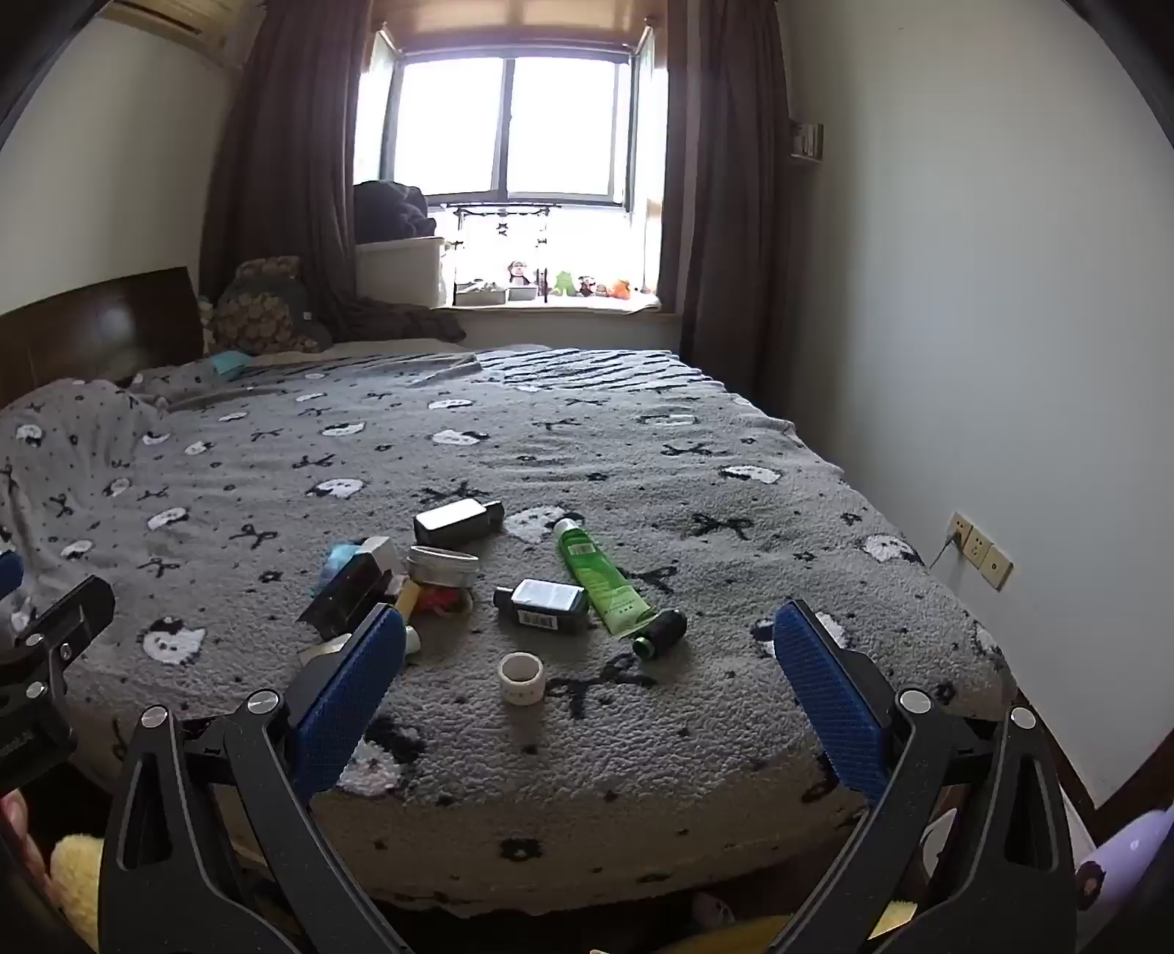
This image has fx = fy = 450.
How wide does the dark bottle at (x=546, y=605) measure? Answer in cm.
About 4.4 centimeters

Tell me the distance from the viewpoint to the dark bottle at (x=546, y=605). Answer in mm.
About 369 millimeters

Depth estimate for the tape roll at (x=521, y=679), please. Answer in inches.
About 12.4 inches

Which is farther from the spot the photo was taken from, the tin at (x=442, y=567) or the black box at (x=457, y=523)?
The black box

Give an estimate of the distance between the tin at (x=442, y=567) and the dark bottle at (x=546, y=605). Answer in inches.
About 3.9 inches

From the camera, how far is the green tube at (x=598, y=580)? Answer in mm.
About 429 millimeters

